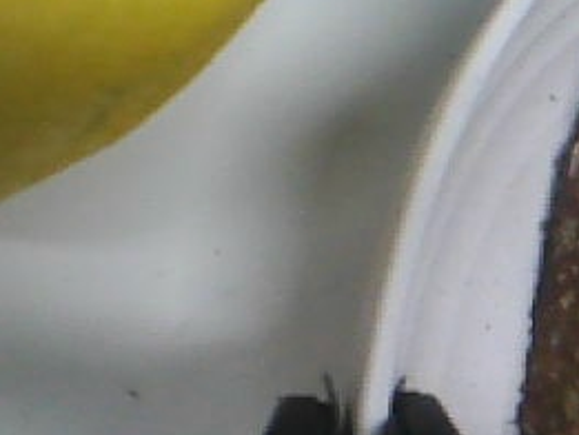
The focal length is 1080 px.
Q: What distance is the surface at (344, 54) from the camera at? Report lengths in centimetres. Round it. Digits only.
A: 18
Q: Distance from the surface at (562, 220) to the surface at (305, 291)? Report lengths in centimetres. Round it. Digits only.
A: 4
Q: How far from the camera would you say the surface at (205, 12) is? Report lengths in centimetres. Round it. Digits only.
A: 12
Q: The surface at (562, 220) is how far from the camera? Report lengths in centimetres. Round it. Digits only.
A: 15
